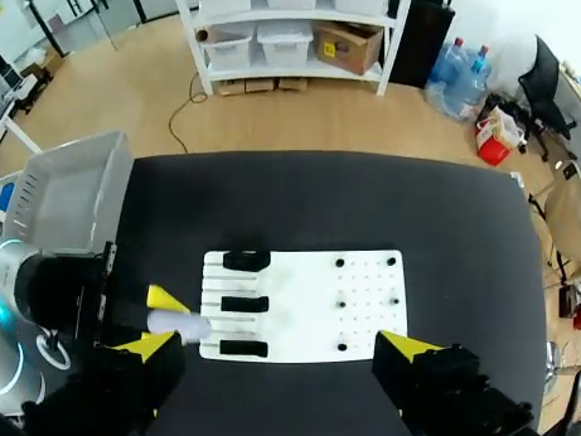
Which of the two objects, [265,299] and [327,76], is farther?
[327,76]

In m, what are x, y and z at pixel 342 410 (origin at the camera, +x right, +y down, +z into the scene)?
(0.073, 0.264, 0.294)

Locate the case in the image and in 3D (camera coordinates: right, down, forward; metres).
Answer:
[179,324], at (-0.089, 0.083, 0.187)

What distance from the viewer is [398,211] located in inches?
16.33

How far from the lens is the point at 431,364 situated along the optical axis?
0.212 ft

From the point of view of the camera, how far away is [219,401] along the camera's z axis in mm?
300

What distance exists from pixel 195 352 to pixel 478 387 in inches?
14.44

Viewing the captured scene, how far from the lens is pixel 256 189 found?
0.43 metres

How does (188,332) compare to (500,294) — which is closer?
(188,332)

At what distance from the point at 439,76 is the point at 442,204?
5.263 ft

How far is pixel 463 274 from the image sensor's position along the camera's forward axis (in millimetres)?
369

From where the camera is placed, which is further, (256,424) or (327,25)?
(327,25)

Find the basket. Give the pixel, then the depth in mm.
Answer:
(64, 194), 449 mm

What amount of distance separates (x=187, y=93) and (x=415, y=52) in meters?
1.55

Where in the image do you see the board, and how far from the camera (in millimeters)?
(303,306), 351 millimeters

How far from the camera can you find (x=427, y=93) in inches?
61.29

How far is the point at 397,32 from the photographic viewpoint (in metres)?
1.12

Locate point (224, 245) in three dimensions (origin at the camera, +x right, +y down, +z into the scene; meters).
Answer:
(-0.100, 0.040, 0.396)

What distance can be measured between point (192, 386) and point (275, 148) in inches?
49.84

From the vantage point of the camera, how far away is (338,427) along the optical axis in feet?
0.93
